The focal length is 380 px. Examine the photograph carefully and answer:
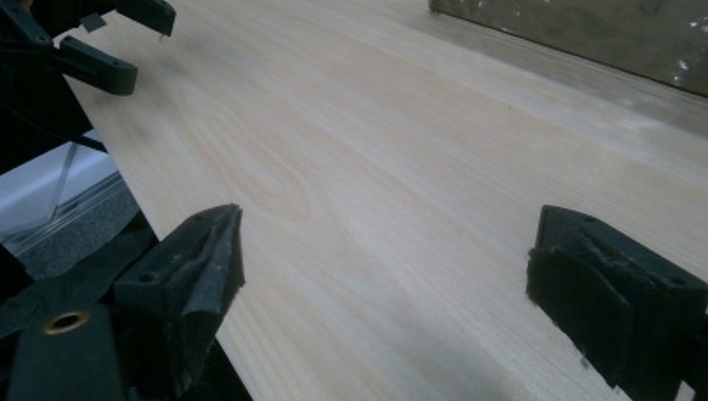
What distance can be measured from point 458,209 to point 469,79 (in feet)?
0.33

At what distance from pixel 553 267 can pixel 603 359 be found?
20 millimetres

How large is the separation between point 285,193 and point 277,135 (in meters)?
0.05

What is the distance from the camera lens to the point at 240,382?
146mm

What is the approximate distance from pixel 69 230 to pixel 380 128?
4.336 feet

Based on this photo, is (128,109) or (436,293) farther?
(128,109)

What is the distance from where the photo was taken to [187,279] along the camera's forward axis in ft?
0.22

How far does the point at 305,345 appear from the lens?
0.15 m

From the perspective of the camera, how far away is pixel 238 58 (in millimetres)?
304

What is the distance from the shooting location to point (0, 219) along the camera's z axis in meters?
1.11

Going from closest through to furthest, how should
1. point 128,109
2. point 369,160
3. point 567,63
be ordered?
point 369,160 → point 567,63 → point 128,109

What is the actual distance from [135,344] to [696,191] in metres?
0.21

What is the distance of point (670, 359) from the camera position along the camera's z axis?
0.213 feet

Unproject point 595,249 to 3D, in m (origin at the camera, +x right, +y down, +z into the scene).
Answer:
(0.048, 0.010, 0.075)

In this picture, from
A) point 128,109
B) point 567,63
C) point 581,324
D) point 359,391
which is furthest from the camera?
point 128,109

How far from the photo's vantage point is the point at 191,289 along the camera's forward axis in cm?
6.9

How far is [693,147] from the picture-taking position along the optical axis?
175 mm

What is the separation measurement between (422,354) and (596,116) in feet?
0.50

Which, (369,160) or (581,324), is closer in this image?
(581,324)

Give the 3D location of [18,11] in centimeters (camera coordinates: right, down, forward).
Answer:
(-19.1, -10.7, 21.3)

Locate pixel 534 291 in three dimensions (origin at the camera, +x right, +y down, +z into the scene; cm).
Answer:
(4.4, 2.2, 9.4)

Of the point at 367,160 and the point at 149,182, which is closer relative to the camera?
the point at 367,160

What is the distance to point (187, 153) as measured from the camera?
239mm
